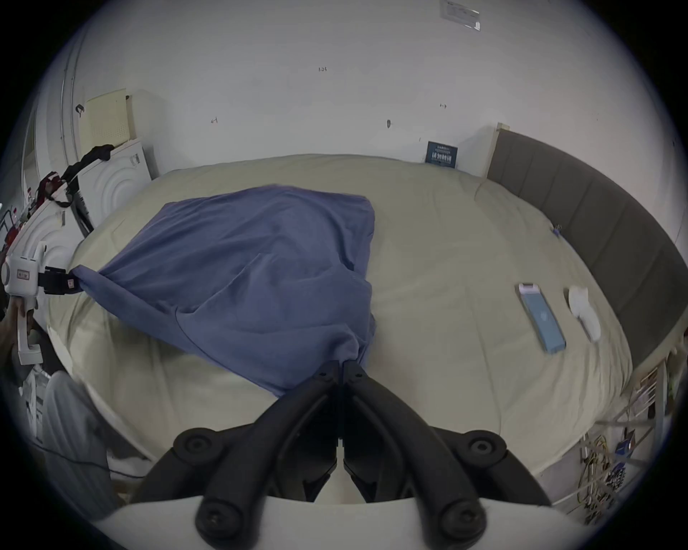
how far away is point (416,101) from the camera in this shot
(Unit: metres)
0.708 m
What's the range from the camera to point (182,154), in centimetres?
88.6 cm
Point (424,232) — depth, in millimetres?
375 mm
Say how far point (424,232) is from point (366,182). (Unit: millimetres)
278 mm
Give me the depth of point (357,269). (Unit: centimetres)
27.0 cm
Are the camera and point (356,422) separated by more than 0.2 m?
nope
